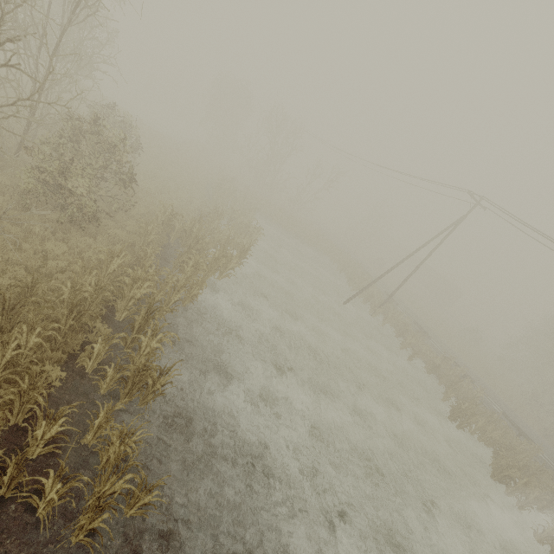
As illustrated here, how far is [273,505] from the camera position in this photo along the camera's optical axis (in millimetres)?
7062

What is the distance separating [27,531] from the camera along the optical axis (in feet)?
14.5

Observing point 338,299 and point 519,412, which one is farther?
point 519,412

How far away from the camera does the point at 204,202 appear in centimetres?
2102

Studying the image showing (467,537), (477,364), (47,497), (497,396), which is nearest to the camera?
(47,497)

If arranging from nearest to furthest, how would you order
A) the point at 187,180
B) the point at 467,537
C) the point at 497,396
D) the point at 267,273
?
the point at 467,537, the point at 267,273, the point at 187,180, the point at 497,396

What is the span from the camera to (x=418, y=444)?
530 inches

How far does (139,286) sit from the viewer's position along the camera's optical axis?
8.15 m

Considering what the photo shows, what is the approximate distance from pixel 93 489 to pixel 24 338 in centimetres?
324

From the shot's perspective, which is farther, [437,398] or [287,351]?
[437,398]

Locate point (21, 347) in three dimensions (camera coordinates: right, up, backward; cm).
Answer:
(-527, -145, -571)

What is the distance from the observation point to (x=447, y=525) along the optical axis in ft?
33.8

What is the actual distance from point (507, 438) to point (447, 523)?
1093cm

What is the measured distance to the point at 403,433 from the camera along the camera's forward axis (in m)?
13.5

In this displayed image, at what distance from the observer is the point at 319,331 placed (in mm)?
16906

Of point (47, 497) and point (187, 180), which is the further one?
point (187, 180)

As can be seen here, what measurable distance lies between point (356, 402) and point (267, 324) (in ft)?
18.3

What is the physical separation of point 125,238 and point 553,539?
22108 millimetres

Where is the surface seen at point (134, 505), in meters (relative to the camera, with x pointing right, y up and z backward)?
(-2.61, -4.18, -5.07)

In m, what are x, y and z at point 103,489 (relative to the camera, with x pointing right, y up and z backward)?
(-2.58, -3.16, -4.12)
